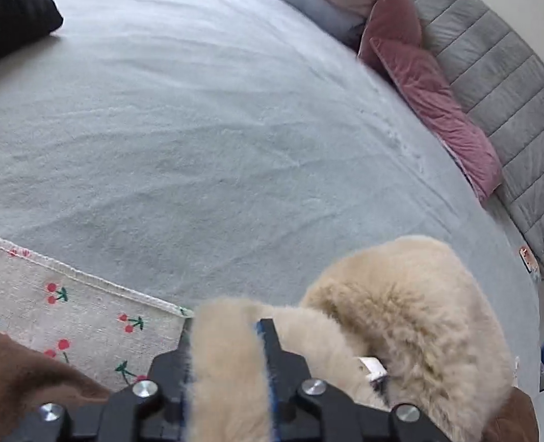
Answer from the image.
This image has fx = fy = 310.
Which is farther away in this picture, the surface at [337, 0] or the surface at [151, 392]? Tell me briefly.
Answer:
Probably the surface at [337, 0].
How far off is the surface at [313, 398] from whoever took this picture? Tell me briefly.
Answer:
The depth is 2.8 inches.
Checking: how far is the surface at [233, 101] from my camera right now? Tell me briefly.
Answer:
Roughly 12.0 inches.
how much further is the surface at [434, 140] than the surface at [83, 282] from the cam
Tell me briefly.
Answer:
Just about 27.8 inches.
